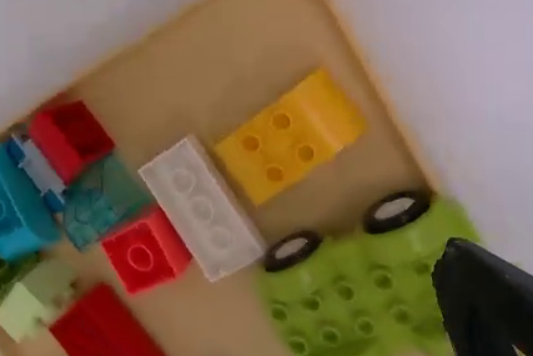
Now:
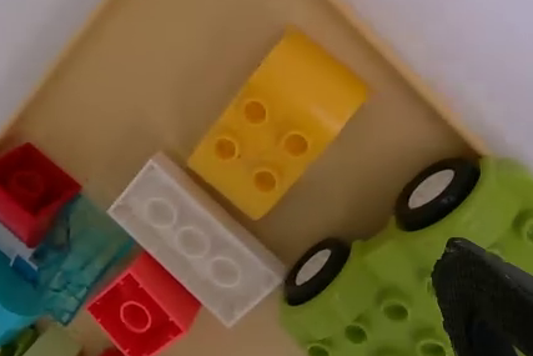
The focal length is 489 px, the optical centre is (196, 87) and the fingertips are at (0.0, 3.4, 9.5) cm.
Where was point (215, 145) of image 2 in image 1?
[243, 139]
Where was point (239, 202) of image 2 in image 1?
[247, 187]
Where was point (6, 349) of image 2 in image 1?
[11, 266]
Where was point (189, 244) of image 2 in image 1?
[197, 211]
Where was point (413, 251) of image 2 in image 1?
[369, 250]
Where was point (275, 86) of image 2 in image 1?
[300, 107]
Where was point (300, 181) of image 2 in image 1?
[300, 182]
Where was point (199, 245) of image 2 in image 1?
[205, 213]
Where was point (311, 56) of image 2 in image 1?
[332, 92]
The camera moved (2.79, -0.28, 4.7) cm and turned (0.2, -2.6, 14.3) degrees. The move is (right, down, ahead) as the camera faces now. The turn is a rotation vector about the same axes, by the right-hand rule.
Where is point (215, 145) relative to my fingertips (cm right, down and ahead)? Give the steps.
In image 1: (243, 139)
Lens distortion: small
Corrected for the turn = (243, 139) rotated by (-0.2, 2.6, -14.3) degrees = (277, 125)
Shift in x = 277 - 215 = 62 px
Pixels from centre = 277 - 196 = 81 px
Depth = (focal length * move right - pixels from centre * move ahead) / shift = (489 * 2.79 - 81 * 4.7) / 62 = (1364.31 - 380.7) / 62 = 983.61 / 62 = 15.9 cm
Right of the camera = (x - centre x) * depth / focal length = (215 - 196) * 15.9 / 489 = 0.6 cm
Down from the camera = (y - centre y) * depth / focal length = (145 - 87) * 15.9 / 489 = 1.9 cm
From the fingertips = (right, down, depth) - fingertips = (0.6, 1.9, 15.9) - (0.0, 3.4, 9.5) = (0.6, -1.5, 6.4) cm
Between the fingers? no
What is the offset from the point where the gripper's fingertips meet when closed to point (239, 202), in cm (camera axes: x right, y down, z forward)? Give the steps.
In image 1: (247, 187)
Lens distortion: small
Corrected for the turn = (247, 187) rotated by (-0.2, 2.6, -14.3) degrees = (293, 171)
Shift in x = 293 - 239 = 54 px
Pixels from centre = 293 - 196 = 97 px
Depth = (focal length * move right - pixels from centre * move ahead) / shift = (489 * 2.79 - 97 * 4.7) / 54 = (1364.31 - 455.9) / 54 = 908.41 / 54 = 16.8 cm
Right of the camera = (x - centre x) * depth / focal length = (239 - 196) * 16.8 / 489 = 1.5 cm
Down from the camera = (y - centre y) * depth / focal length = (202 - 87) * 16.8 / 489 = 4.0 cm
From the fingertips = (right, down, depth) - fingertips = (1.5, 4.0, 16.8) - (0.0, 3.4, 9.5) = (1.5, 0.6, 7.3) cm
Between the fingers? no
